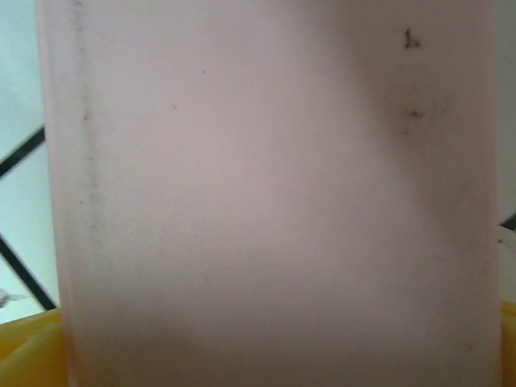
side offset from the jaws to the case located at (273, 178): 0.2 centimetres to the left
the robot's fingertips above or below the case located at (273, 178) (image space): below
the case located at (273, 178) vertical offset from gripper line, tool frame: 4.5 centimetres up
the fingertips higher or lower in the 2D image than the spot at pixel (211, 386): higher
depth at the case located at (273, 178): 6.5 centimetres
